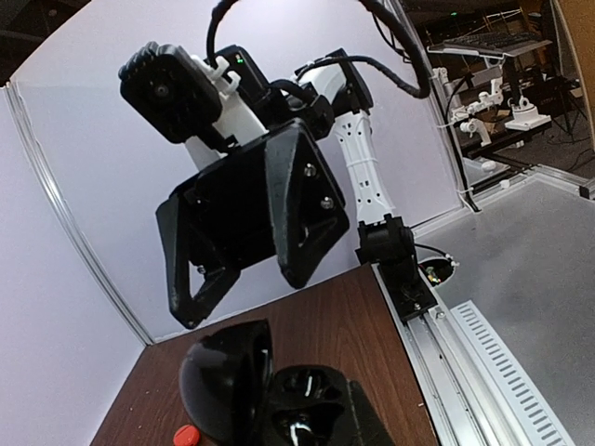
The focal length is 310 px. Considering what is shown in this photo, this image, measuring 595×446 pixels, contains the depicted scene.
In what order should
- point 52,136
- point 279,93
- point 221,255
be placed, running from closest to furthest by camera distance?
point 221,255
point 279,93
point 52,136

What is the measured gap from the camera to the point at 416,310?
485 millimetres

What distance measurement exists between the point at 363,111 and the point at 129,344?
0.888 meters

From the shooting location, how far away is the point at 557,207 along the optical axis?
516 millimetres

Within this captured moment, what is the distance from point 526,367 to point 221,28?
0.837 meters

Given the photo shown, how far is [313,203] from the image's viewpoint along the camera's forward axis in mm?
167

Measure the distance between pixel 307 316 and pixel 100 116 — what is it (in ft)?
2.364

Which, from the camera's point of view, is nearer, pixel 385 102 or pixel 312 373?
pixel 312 373

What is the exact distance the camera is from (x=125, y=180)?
716mm

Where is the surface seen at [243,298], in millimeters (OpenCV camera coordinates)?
(-165, 175, 803)

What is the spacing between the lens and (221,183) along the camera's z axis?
175 mm

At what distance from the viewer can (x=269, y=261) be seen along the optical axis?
2.523 ft

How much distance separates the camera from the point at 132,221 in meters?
0.752

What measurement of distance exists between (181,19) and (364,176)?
0.577 meters

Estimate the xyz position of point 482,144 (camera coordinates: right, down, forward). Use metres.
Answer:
(0.671, -0.335, 1.031)

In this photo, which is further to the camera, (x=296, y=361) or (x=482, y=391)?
(x=296, y=361)

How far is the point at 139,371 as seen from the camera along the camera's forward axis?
2.316ft
